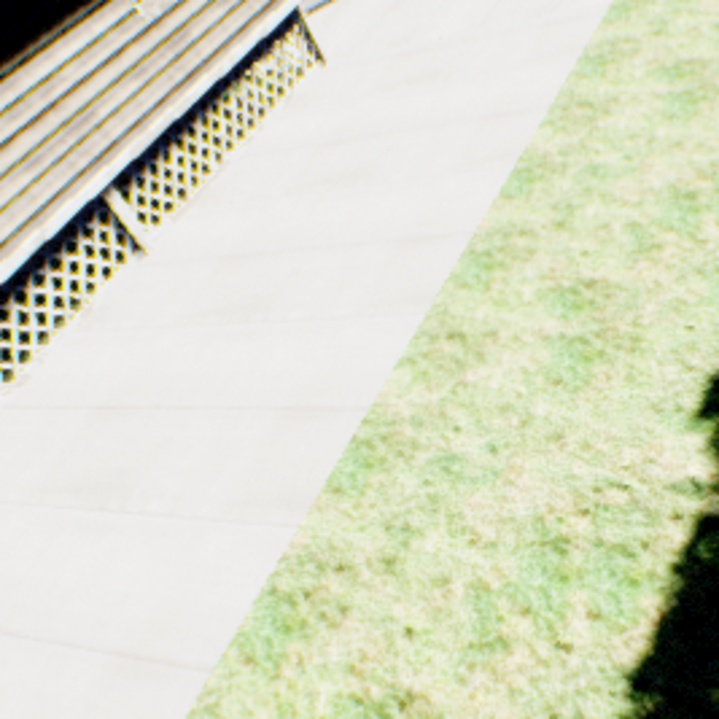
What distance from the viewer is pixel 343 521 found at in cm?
658

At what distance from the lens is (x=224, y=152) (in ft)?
43.8

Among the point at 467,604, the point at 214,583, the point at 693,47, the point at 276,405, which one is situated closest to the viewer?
the point at 467,604

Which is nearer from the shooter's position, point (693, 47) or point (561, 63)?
point (693, 47)

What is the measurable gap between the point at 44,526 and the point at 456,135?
6.35m

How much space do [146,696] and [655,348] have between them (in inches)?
175

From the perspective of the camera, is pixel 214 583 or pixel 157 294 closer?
pixel 214 583

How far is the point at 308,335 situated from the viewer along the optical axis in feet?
29.1

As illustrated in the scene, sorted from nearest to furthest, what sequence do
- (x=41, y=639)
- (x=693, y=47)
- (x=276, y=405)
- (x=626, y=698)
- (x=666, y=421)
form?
(x=626, y=698), (x=666, y=421), (x=41, y=639), (x=276, y=405), (x=693, y=47)

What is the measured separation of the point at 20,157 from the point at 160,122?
2.00 meters

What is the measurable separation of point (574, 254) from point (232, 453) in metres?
3.55

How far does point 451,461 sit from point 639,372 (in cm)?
159

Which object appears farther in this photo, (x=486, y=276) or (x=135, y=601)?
(x=486, y=276)

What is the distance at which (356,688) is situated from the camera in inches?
210

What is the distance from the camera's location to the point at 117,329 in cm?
1086

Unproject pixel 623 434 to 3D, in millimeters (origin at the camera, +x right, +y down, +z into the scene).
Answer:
(1886, 540, 5887)

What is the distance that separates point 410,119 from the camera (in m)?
11.9

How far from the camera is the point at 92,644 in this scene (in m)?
6.82

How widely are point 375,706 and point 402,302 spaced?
14.2 ft

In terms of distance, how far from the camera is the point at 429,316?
8182 millimetres

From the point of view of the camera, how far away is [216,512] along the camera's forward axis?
24.1 feet

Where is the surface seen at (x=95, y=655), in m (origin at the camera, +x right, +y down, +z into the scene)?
(-1.88, 2.23, 6.71)

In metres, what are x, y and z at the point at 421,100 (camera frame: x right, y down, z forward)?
(0.95, -3.42, 12.26)
